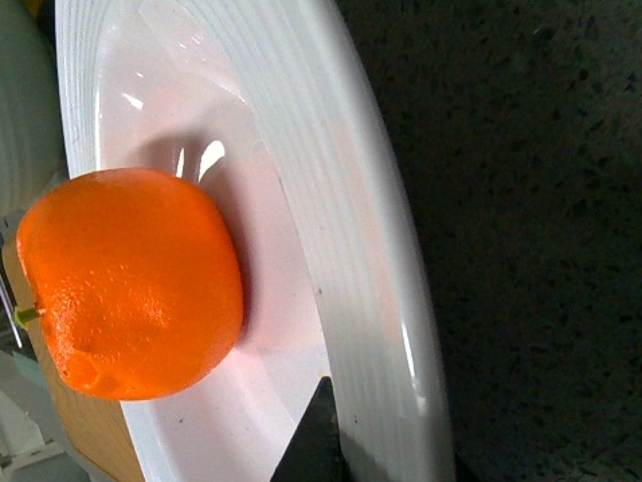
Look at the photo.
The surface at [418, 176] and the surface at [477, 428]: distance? 6.3 cm
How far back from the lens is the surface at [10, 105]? 24.6 cm
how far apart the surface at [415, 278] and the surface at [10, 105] 25.3 cm
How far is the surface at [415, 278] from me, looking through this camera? 5.8 cm
